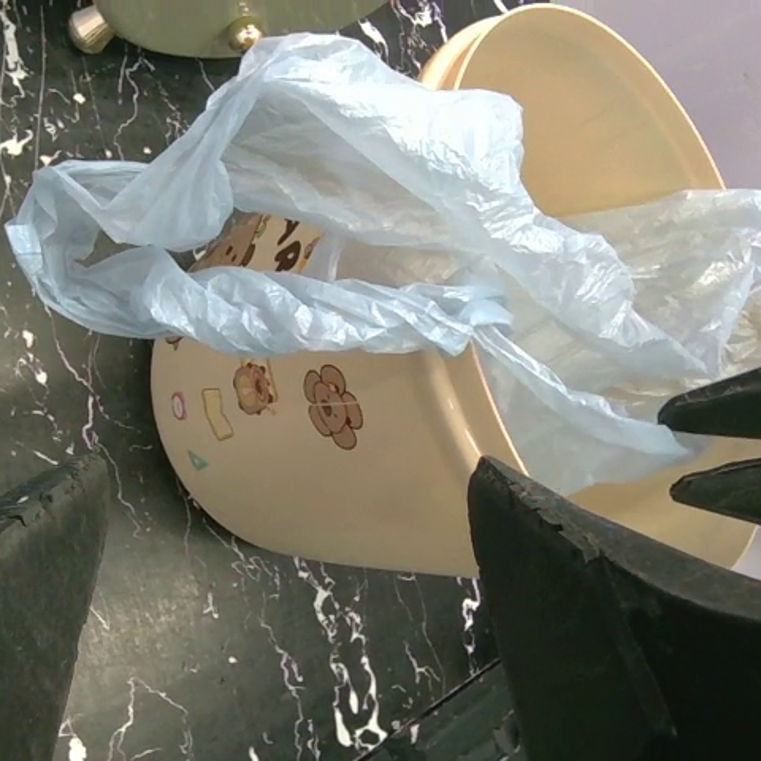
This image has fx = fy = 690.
Prompt: So, is the trash bag near <619, 305> currently right of my fingers? Yes or no?
Response: Yes.

Prompt: is the trash bin near <325, 444> on the left of the claw? Yes or no?
Response: No.

Prompt: To get the trash bag near <619, 305> onto the trash bin near <325, 444>, is the required image direction down or up?
Response: Down.

